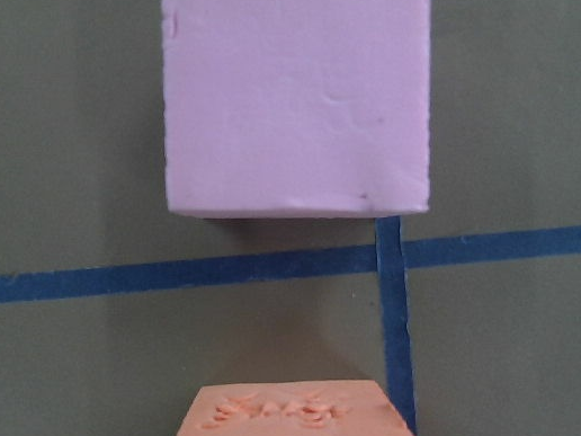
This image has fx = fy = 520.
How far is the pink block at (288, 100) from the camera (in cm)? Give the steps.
Actual span ≈ 6.1 cm
Edge pixels: (166, 100), (428, 100)
Apparent span = 428 − 166 = 262 px
Depth = focal length × actual span / apparent span = 520 × 6.1 / 262 = 12.1 cm
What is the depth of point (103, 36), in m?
0.178
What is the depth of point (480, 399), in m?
0.186
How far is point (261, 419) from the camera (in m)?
0.137
